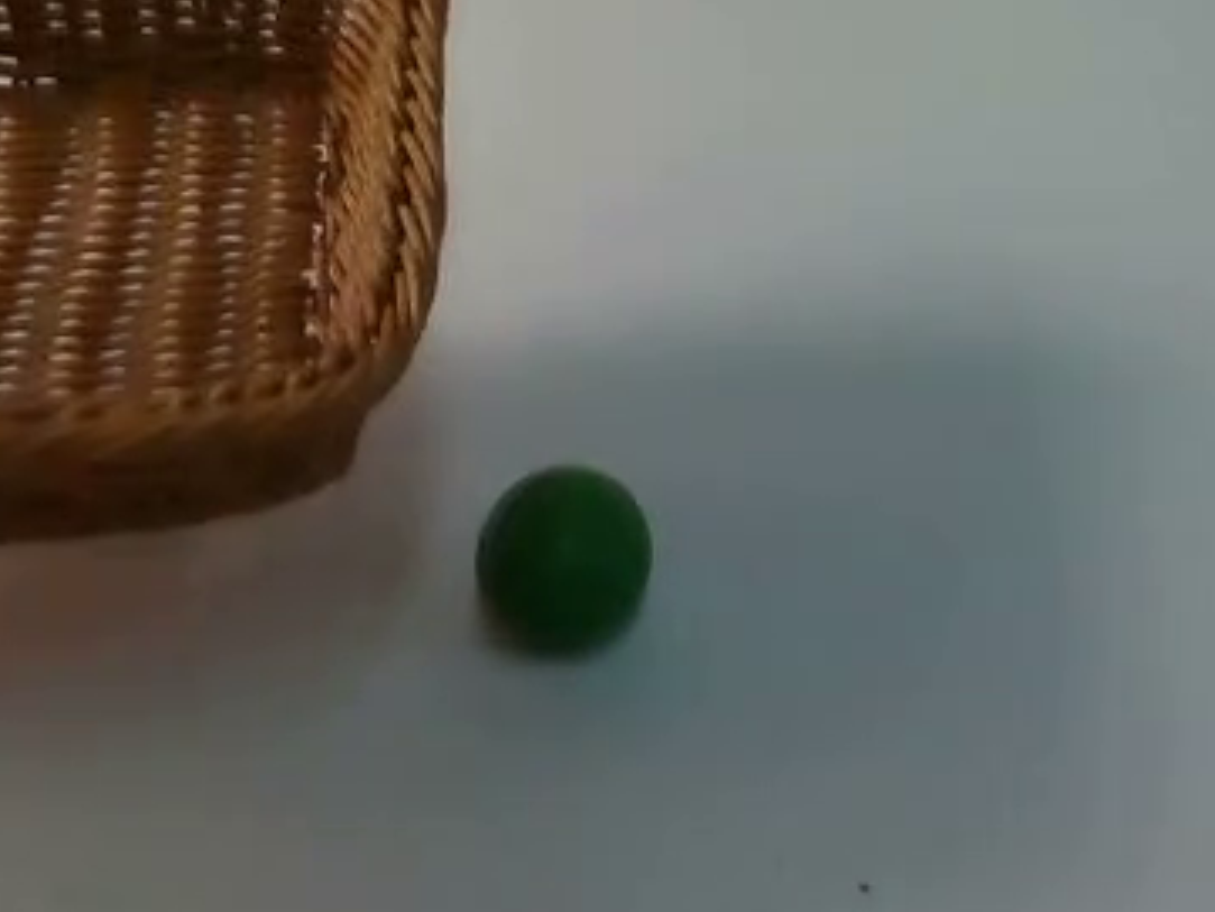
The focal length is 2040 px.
Prompt: Of the two, the green ball at (563, 546) and the basket at (106, 119), which one is farther back?
Response: The basket

Prompt: What gripper opening do I need for the green ball at (563, 546)?
Response: 4.3 cm

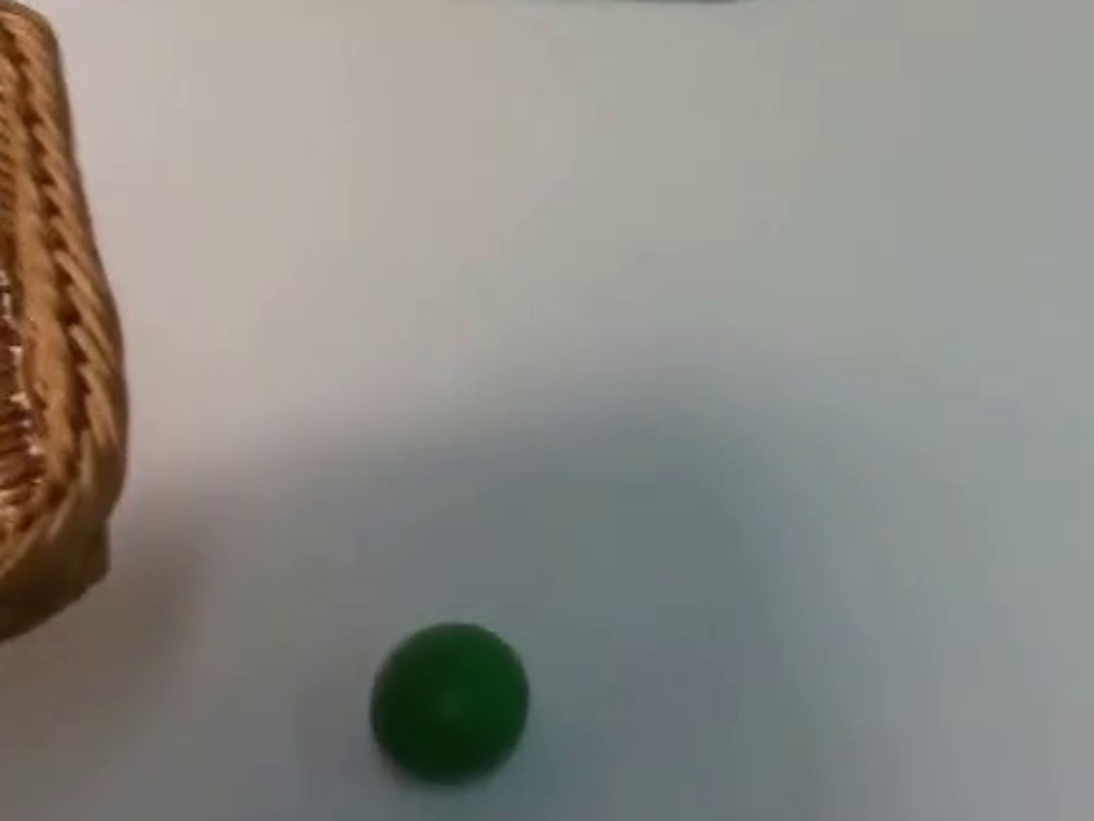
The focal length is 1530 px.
Prompt: Of the two, the basket at (46, 334) and the green ball at (450, 706), which one is farther back?
Response: The green ball

